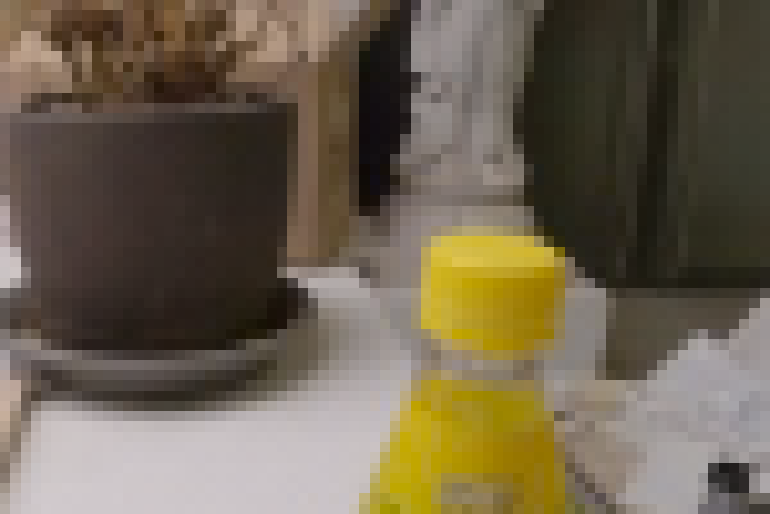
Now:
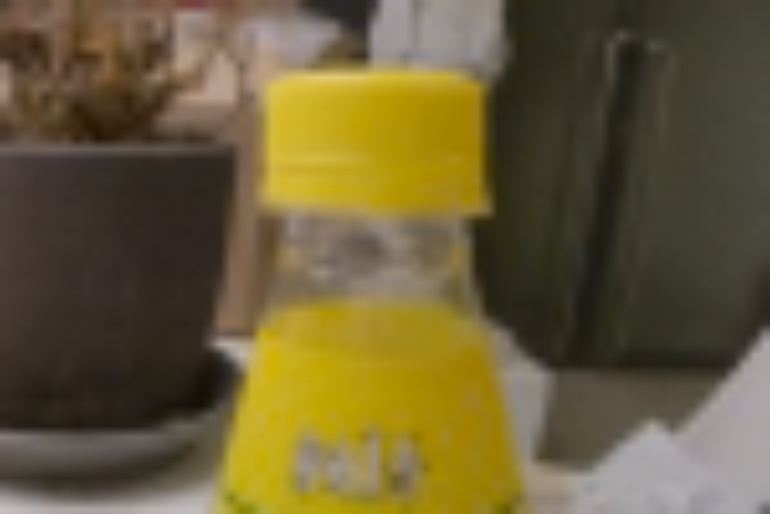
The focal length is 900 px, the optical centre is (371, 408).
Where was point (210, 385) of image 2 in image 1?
[283, 308]
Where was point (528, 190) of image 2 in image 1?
[581, 115]
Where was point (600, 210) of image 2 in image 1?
[653, 133]
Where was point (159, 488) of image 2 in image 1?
[245, 397]
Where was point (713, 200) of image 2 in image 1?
[764, 119]
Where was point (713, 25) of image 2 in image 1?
out of view
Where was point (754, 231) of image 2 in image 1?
out of view
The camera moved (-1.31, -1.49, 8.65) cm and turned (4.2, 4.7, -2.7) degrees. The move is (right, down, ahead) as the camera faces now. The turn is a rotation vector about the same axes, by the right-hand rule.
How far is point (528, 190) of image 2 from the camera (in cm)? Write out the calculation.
In image 1: (581, 115)
Lens distortion: too large to triangulate
Depth by eye ≈ 320.3 cm
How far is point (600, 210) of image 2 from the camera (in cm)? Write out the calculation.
In image 1: (653, 133)
Lens distortion: too large to triangulate
Depth by eye ≈ 332.7 cm
